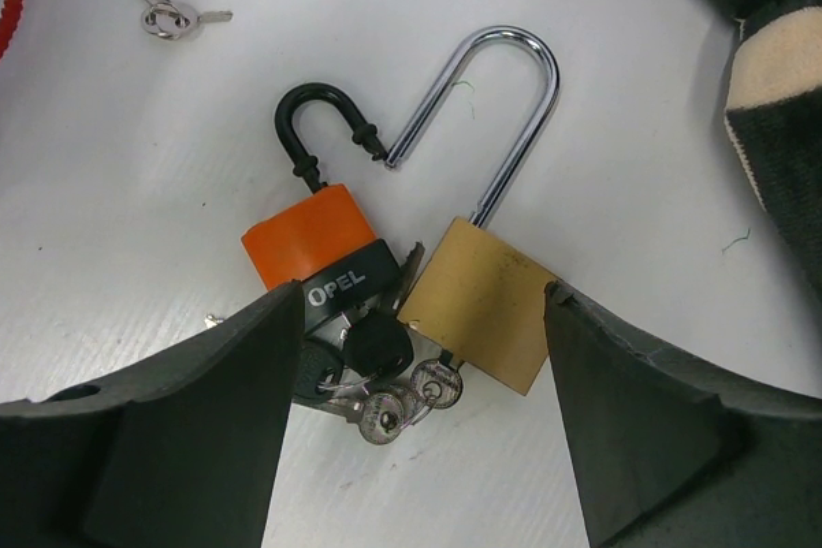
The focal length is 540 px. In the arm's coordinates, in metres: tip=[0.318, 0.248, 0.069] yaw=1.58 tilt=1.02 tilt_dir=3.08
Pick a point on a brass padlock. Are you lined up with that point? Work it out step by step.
Brass padlock: pixel (475, 301)
Where the gripper would land if it went straight down: (409, 292)
Offset right in the picture ~ 0.024 m
Offset up in the picture ~ -0.003 m
Picture right, in the arm's axes = (cos(yaw), sin(yaw)) = (cos(1.58), sin(1.58)) = (-0.009, 1.000)
Picture up, in the arm's axes = (-sin(yaw), cos(yaw)) = (-1.000, -0.009)
Move = offset right * picture right + offset up * picture up = 0.024 * (-0.009, 1.000) + (-0.003) * (-1.000, -0.009) = (0.003, 0.024) m
Goal = tip + move = (0.318, 0.248) + (0.003, 0.024) = (0.321, 0.272) m
Length of the move = sqrt(0.003**2 + 0.024**2) = 0.024 m
Lined up (within 0.02 m)? 0.024 >= 0.02, so no
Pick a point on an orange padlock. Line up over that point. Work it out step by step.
Orange padlock: pixel (323, 243)
Where the gripper would land if it went straight down: (409, 292)
Offset right in the picture ~ -0.031 m
Offset up in the picture ~ 0.016 m
Picture right, in the arm's axes = (cos(yaw), sin(yaw)) = (cos(1.58), sin(1.58)) = (-0.009, 1.000)
Picture up, in the arm's axes = (-sin(yaw), cos(yaw)) = (-1.000, -0.009)
Move = offset right * picture right + offset up * picture up = -0.031 * (-0.009, 1.000) + 0.016 * (-1.000, -0.009) = (-0.016, -0.031) m
Goal = tip + move = (0.318, 0.248) + (-0.016, -0.031) = (0.302, 0.217) m
Length of the move = sqrt((-0.016)**2 + (-0.031)**2) = 0.035 m
Lined up before the move (within 0.02 m)? 0.035 >= 0.02, so no
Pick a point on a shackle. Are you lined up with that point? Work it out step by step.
Shackle: pixel (493, 34)
Where the gripper would land if it went straight down: (409, 292)
Offset right in the picture ~ 0.034 m
Offset up in the picture ~ 0.106 m
Picture right, in the arm's axes = (cos(yaw), sin(yaw)) = (cos(1.58), sin(1.58)) = (-0.009, 1.000)
Picture up, in the arm's axes = (-sin(yaw), cos(yaw)) = (-1.000, -0.009)
Move = offset right * picture right + offset up * picture up = 0.034 * (-0.009, 1.000) + 0.106 * (-1.000, -0.009) = (-0.106, 0.033) m
Goal = tip + move = (0.318, 0.248) + (-0.106, 0.033) = (0.212, 0.281) m
Length of the move = sqrt((-0.106)**2 + 0.033**2) = 0.111 m
Lined up (within 0.02 m)? 0.111 >= 0.02, so no
